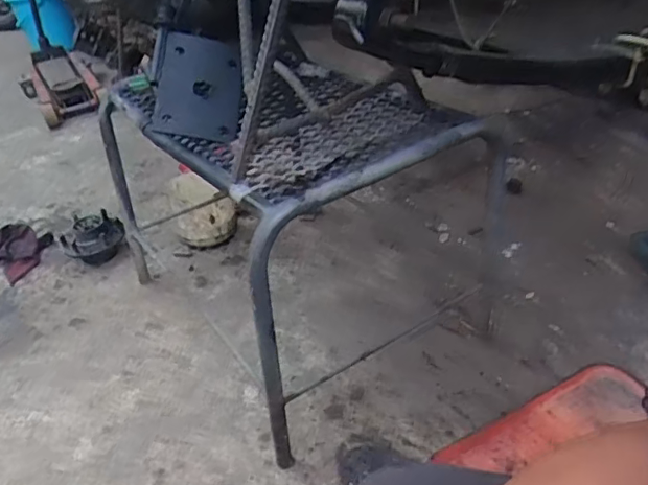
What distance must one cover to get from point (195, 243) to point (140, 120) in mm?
446

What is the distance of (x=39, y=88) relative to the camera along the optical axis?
220.3cm

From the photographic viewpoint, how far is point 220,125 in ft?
3.01

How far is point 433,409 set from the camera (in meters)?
1.01

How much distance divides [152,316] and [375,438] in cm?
55.4

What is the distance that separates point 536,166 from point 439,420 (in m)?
0.84

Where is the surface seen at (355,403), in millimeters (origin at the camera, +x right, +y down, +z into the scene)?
(55, 281, 1024)

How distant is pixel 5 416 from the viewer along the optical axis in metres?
1.07

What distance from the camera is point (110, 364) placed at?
114.9 centimetres

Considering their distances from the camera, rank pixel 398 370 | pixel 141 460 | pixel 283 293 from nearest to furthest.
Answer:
pixel 141 460 → pixel 398 370 → pixel 283 293

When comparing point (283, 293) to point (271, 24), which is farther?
point (283, 293)

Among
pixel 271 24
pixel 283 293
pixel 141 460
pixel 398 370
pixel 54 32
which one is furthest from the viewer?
pixel 54 32

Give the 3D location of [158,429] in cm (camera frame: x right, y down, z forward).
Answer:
(-28.8, 32.4, 102.3)

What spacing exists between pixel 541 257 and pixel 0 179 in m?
1.59

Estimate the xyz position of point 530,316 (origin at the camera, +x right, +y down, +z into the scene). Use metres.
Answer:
(0.397, 0.142, 1.132)

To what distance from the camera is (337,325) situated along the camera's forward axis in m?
1.21

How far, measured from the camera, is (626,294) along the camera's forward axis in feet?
3.66

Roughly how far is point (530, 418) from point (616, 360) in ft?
0.71

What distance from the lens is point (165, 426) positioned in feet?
3.36

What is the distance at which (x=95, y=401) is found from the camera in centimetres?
107.8

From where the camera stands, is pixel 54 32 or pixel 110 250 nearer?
pixel 110 250

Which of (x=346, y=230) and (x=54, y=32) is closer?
(x=346, y=230)

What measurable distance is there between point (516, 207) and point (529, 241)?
0.389 ft
